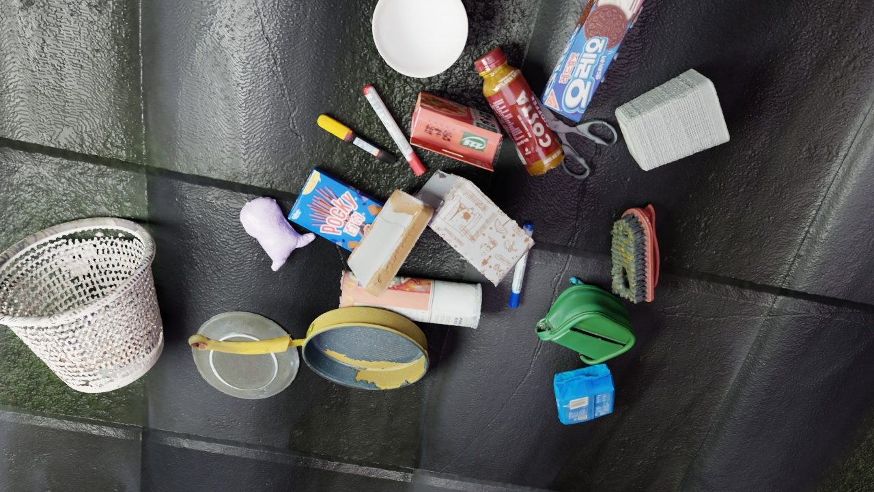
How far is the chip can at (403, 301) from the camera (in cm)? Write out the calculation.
Opposite edges: (341, 293), (481, 307)
Actual span parallel to the image plane ~ 21.8 cm
Span in the image = sqrt((481 - 341)**2 + (307 - 293)**2) = 141 px
Focal length ~ 630 px
Distance from the camera = focal length * actual span / span in the image = 630 * 21.8 / 141 = 97.4 cm
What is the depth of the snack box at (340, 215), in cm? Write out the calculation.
Opposite edges: (300, 192), (368, 227)
Actual span parallel to the image plane ~ 11.2 cm
Span in the image = sqrt((368 - 300)**2 + (227 - 192)**2) = 76 px
Distance from the camera = focal length * actual span / span in the image = 630 * 11.2 / 76 = 92.8 cm
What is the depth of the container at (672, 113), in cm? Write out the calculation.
Opposite edges: (623, 138), (719, 102)
Actual span parallel to the image plane ~ 13.8 cm
Span in the image = sqrt((719 - 623)**2 + (138 - 102)**2) = 103 px
Distance from the camera = focal length * actual span / span in the image = 630 * 13.8 / 103 = 84.4 cm
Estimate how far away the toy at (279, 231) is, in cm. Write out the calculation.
Opposite edges: (245, 203), (289, 256)
Actual span parallel to the image plane ~ 10.3 cm
Span in the image = sqrt((289 - 245)**2 + (256 - 203)**2) = 69 px
Distance from the camera = focal length * actual span / span in the image = 630 * 10.3 / 69 = 94.0 cm
